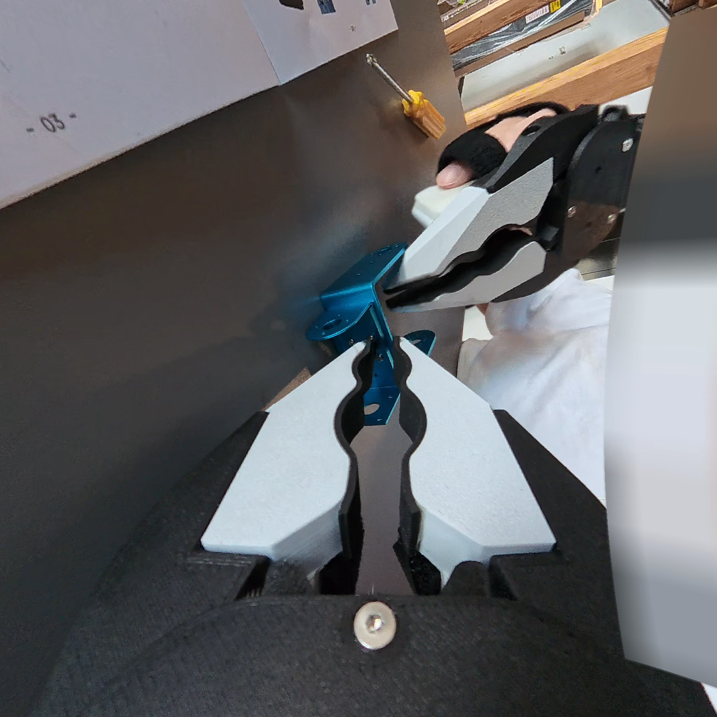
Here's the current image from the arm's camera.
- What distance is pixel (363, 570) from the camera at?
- It's roughly 15.7 cm from the lens.
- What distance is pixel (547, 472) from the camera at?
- It's roughly 7.3 cm from the lens.
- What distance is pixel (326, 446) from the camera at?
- It's roughly 8.5 cm from the lens.
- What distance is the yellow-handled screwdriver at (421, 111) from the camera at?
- It's roughly 27.9 cm from the lens.
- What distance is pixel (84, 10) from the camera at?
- It's roughly 8.2 cm from the lens.
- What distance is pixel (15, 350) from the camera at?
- It's roughly 7.1 cm from the lens.
